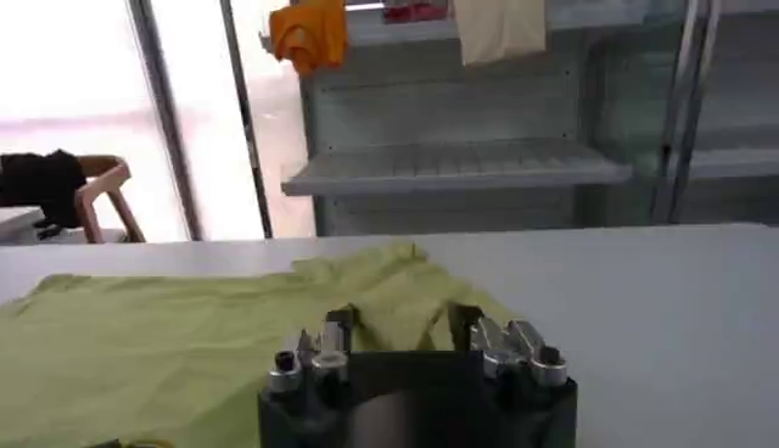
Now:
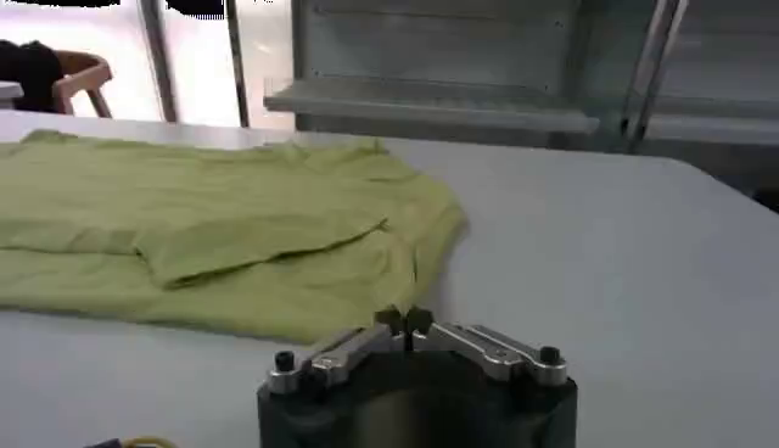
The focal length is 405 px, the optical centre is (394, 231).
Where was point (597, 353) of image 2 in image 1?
out of view
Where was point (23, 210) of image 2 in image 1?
[18, 410]
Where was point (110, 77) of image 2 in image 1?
[129, 176]
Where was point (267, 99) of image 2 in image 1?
[284, 185]
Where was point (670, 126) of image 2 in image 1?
[710, 163]
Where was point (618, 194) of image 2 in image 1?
[721, 289]
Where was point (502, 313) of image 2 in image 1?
out of view
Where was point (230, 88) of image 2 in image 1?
[245, 171]
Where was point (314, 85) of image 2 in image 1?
[330, 164]
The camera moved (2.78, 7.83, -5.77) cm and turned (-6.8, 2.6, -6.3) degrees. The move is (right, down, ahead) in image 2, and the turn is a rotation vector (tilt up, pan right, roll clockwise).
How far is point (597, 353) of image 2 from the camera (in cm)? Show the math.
Same point in image 1: out of view, so can't triangulate
Estimated depth ≈ 21.7 cm
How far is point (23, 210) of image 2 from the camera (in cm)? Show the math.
Same point in image 1: (18, 410)
Lens distortion: small
Without the rotation = (18, 410) rotated by (6.8, -2.6, 6.3) degrees = (-17, 319)
Disparity in y = 319 − 210 = 109 px
Pixels from centre = 319 − 231 = 88 px
Depth = (focal length × move down − pixels from centre × move ahead) ÷ disparity = (405 × 7.83 − 88 × (-5.77)) ÷ 109 = (3171.15 − (-507.76)) ÷ 109 = 3678.91 ÷ 109 = 33.8 cm
